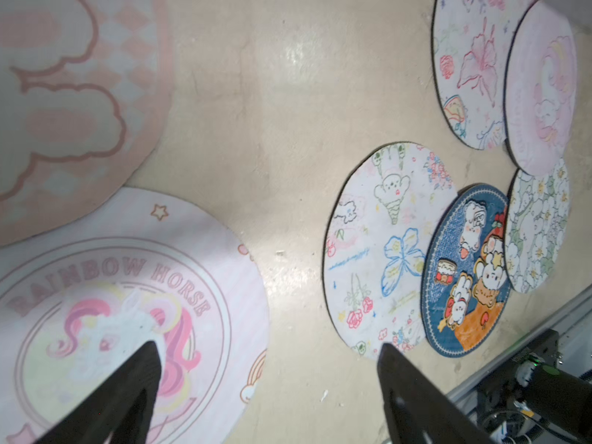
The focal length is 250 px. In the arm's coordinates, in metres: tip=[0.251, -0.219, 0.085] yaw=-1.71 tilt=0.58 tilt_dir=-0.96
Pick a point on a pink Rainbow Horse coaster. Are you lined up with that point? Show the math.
Pink Rainbow Horse coaster: pixel (56, 304)
Spot straight below the gripper: (231, 292)
Error right in the picture ≈ -0.087 m
Error up in the picture ≈ 0.009 m (measured parallel to the ground, though from here the point appears below the landing spot)
Picture right, in the arm's axes = (cos(yaw), sin(yaw)) = (cos(-1.71), sin(-1.71)) = (-0.139, -0.990)
Picture up, in the arm's axes = (-sin(yaw), cos(yaw)) = (0.990, -0.139)
Move = error right * picture right + error up * picture up = -0.087 * (-0.139, -0.990) + 0.009 * (0.990, -0.139) = (0.021, 0.085) m
Goal = tip + move = (0.251, -0.219) + (0.021, 0.085) = (0.272, -0.134) m
Length of the move = sqrt(0.021^2 + 0.085^2) = 0.088 m
Lined up (within 0.02 m)? 0.088 >= 0.02, so no
